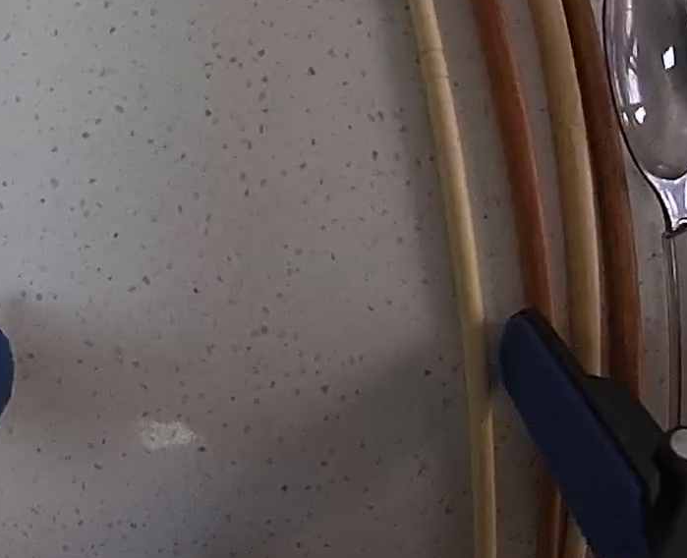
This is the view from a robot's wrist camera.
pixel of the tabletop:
[92, 52]
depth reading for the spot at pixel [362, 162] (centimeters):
12
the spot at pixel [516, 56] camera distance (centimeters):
12
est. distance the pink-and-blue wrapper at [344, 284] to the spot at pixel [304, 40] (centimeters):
No pink-and-blue wrapper in view.
